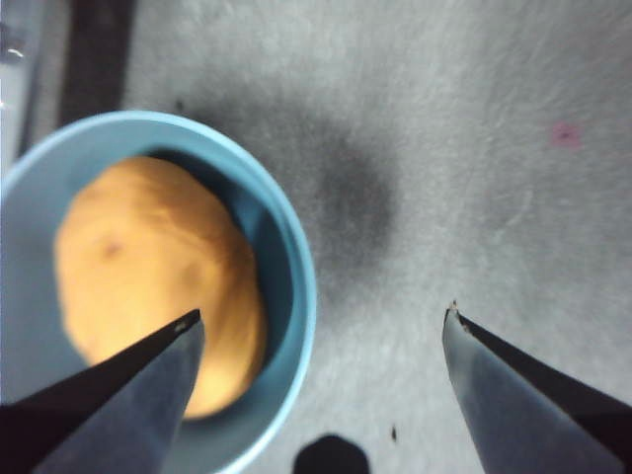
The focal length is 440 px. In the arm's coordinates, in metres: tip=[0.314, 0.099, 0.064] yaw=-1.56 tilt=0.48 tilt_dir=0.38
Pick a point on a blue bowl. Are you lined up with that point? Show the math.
Blue bowl: pixel (218, 443)
Going straight down, the gripper lands at: (346, 307)
Error right in the image ≈ -0.037 m
Error up in the image ≈ -0.044 m
Image right, in the arm's axes = (cos(yaw), sin(yaw)) = (cos(-1.56), sin(-1.56)) = (0.011, -1.000)
Image up, in the arm's axes = (-sin(yaw), cos(yaw)) = (1.000, 0.011)
Move = error right * image right + error up * image up = -0.037 * (0.011, -1.000) + (-0.044) * (1.000, 0.011) = (-0.044, 0.037) m
Target = tip + move = (0.314, 0.099) + (-0.044, 0.037) = (0.270, 0.136) m
Length of the move = sqrt((-0.044)^2 + 0.037^2) = 0.057 m
Lined up (within 0.02 m)? 0.057 >= 0.02, so no
